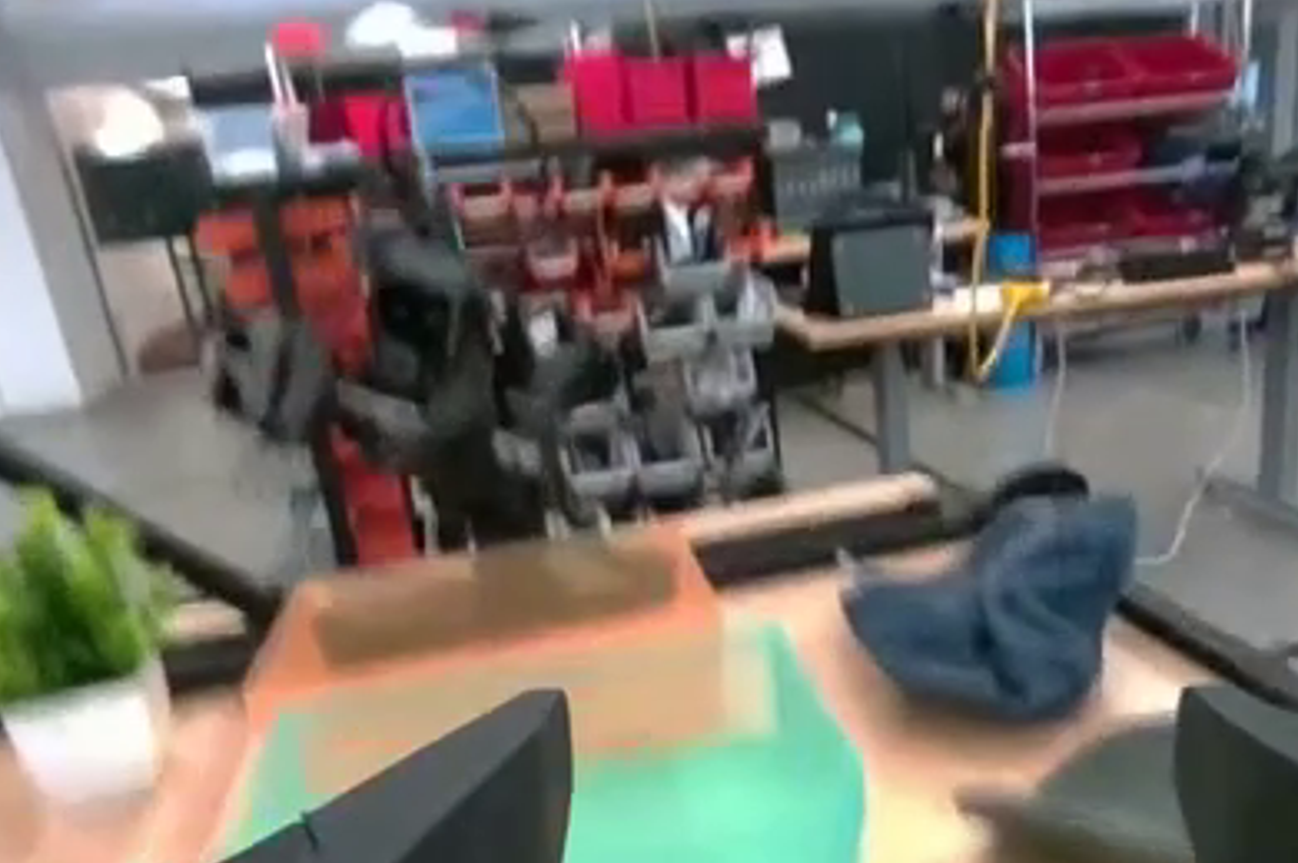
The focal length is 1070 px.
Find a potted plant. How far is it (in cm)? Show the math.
Location: (44, 645)
Opposite edges: (22, 763), (108, 519)
Size in pixels = sqrt((108 - 22)^2 + (763 - 519)^2) = 259 px
Physical size: about 13.9 cm
Depth = focal length * physical size / size in pixels = 1070 * 13.9 / 259 = 57.4 cm
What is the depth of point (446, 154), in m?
2.273
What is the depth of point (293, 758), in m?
0.539
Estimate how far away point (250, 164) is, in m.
2.795
